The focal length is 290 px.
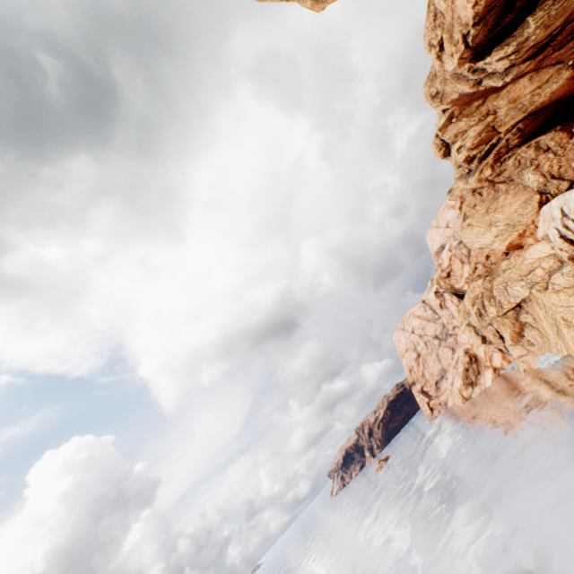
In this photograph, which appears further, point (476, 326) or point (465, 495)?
point (476, 326)

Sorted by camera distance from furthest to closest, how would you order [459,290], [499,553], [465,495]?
[459,290] > [465,495] > [499,553]

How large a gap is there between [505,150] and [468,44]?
70.7 ft

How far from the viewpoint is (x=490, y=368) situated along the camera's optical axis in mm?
63312

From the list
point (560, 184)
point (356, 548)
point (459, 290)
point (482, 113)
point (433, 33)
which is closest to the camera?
point (433, 33)

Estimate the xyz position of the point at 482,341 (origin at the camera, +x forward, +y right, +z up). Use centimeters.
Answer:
(5666, 3851, -1071)

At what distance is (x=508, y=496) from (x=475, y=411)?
34506mm

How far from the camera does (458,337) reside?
7338 centimetres

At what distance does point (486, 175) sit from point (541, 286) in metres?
19.0

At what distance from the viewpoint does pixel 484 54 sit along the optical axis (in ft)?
81.3

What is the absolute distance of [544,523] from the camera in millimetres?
19891

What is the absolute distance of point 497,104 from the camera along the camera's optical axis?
113 feet

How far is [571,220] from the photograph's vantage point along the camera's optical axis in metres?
35.9

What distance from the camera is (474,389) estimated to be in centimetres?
6612

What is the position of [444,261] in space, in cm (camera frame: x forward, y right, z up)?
(7575, 4154, 675)

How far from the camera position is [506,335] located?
50.0 metres

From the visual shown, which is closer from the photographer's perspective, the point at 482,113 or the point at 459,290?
the point at 482,113

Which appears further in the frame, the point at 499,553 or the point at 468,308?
the point at 468,308

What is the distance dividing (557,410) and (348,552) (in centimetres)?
4824

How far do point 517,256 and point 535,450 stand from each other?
115ft

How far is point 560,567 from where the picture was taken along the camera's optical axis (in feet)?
54.0

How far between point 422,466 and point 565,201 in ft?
169

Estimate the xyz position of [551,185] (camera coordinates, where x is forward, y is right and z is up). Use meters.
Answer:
(39.66, 36.50, 14.07)
